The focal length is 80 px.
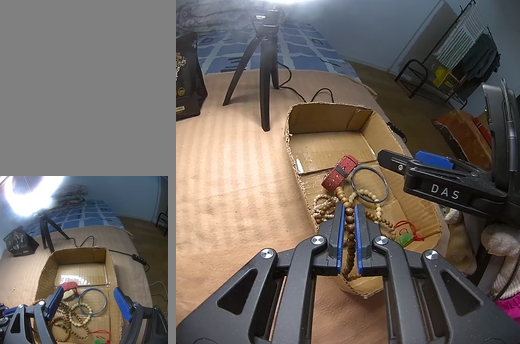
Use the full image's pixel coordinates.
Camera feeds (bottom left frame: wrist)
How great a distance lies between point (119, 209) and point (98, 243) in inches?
55.02

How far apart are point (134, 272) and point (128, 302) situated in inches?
7.45

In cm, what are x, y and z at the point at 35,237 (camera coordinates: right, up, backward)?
(-34.9, 16.5, -47.6)

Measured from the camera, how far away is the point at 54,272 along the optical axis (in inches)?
9.40

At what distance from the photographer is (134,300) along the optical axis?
0.166 meters

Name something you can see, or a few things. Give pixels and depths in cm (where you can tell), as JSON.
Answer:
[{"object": "black snack bag", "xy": [20, 242]}, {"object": "black tripod", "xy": [46, 236], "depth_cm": 25.4}, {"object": "blue bangle", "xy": [92, 301]}, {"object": "open cardboard box", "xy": [46, 274], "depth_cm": 20.0}, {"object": "red watch strap", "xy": [70, 285], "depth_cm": 16.3}, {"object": "small pearl", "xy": [14, 288]}]

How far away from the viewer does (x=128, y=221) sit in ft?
3.684

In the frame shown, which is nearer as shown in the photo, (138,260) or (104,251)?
(104,251)

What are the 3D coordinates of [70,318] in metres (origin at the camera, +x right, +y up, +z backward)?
(-0.036, -0.139, -0.152)

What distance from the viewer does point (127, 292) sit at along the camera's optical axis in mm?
185

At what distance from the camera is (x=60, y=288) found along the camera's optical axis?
10.4cm

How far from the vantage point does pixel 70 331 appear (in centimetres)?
12.2

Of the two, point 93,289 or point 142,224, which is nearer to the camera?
point 93,289

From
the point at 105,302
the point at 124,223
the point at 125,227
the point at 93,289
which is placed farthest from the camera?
the point at 124,223

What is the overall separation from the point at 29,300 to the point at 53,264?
16.0cm

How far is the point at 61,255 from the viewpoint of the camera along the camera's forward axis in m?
0.238

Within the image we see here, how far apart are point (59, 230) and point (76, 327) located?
0.346 metres

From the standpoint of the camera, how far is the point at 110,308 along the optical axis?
0.159m
